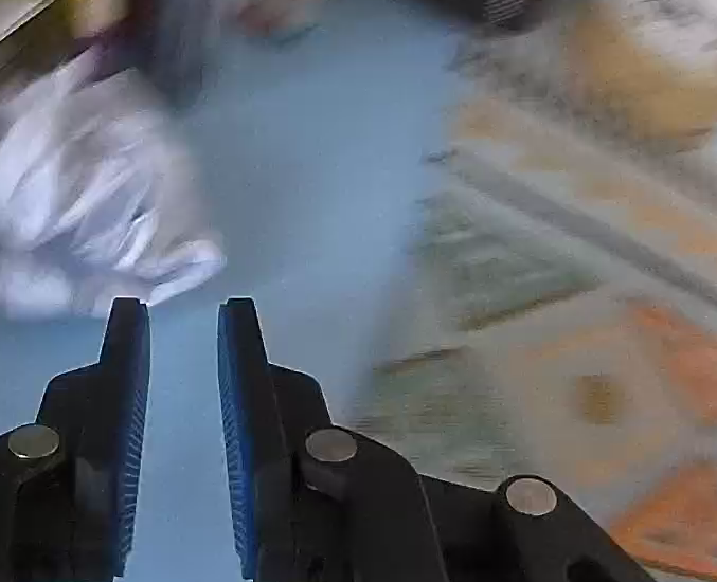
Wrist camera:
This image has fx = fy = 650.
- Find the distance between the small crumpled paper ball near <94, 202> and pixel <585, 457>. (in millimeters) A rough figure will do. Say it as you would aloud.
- one hundred forty-three millimetres
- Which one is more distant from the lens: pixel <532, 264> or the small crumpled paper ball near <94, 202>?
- pixel <532, 264>
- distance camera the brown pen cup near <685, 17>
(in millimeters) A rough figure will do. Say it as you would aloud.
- two hundred thirty-eight millimetres
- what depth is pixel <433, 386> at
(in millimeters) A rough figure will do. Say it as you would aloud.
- one hundred sixty-six millimetres
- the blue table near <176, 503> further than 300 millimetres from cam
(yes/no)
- no
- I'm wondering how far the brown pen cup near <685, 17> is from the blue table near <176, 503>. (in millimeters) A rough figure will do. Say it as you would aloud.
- two hundred sixty millimetres
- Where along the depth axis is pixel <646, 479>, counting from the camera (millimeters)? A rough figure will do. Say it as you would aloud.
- one hundred seventy-four millimetres
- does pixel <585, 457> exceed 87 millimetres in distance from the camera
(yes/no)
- yes
